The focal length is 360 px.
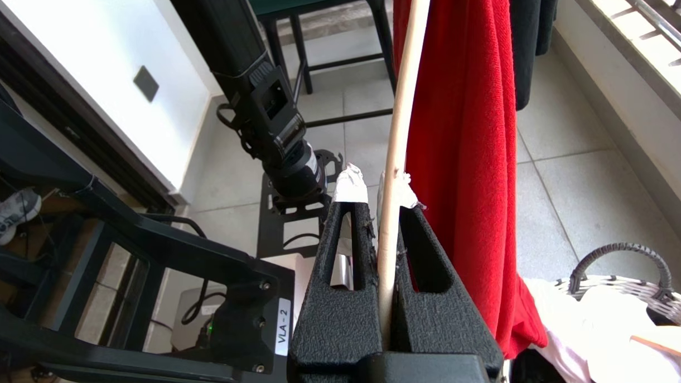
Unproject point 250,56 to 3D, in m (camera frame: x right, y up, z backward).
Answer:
(-0.104, 0.157, -0.417)

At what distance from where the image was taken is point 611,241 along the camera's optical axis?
97.0 cm

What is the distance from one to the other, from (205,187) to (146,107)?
0.387 meters

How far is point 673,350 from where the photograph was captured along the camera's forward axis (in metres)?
0.509

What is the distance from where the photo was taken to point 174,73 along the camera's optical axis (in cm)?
152.1

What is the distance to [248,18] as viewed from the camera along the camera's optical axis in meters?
0.391

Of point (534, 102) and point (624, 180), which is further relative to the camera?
point (534, 102)

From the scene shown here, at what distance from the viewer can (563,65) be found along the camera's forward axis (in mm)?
1459

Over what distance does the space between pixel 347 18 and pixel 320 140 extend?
1.681 feet

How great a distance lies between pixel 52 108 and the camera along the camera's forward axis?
1.044 m

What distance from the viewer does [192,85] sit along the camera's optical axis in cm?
164.0

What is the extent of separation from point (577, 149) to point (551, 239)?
0.378m

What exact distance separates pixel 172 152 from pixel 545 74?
5.018 ft

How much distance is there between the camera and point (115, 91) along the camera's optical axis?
117.8 centimetres

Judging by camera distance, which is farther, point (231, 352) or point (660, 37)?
point (660, 37)

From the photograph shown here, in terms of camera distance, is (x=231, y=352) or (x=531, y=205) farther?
(x=531, y=205)

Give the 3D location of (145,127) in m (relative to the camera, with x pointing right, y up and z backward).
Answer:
(-0.704, 0.229, -1.297)
